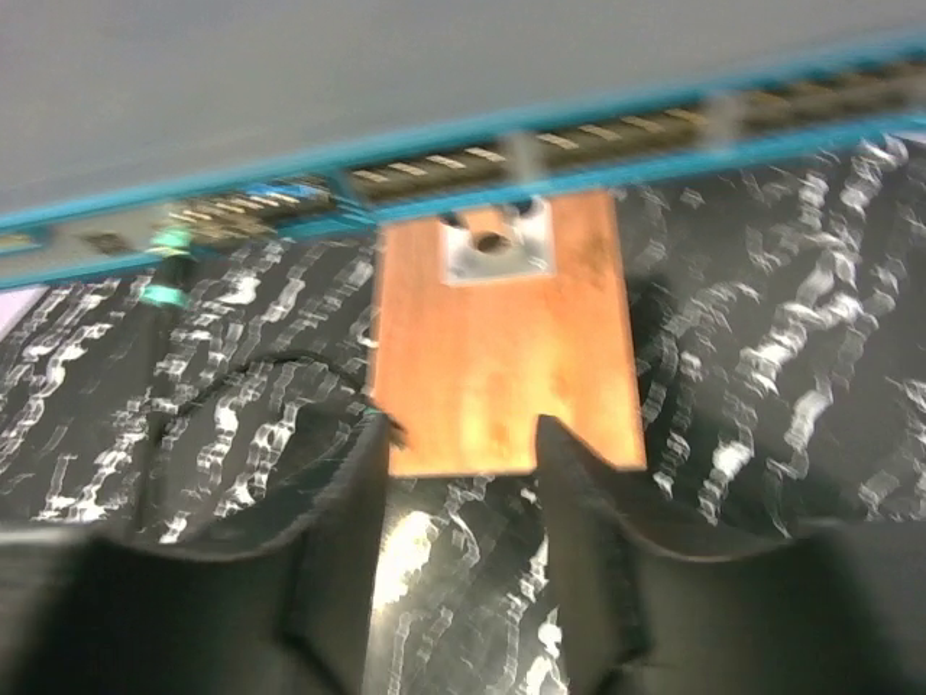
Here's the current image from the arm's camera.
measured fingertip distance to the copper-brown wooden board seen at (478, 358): 0.340 metres
